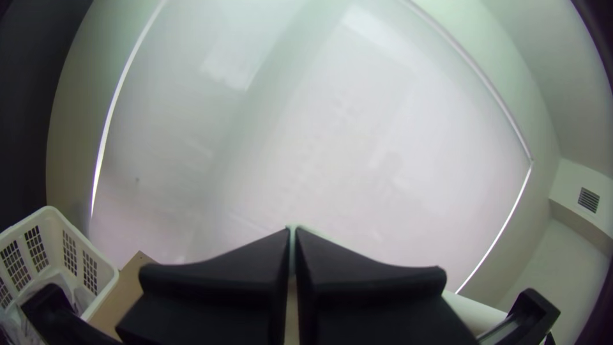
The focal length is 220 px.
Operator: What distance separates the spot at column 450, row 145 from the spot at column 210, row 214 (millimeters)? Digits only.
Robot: 855
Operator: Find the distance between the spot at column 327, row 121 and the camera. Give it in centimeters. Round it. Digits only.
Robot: 62
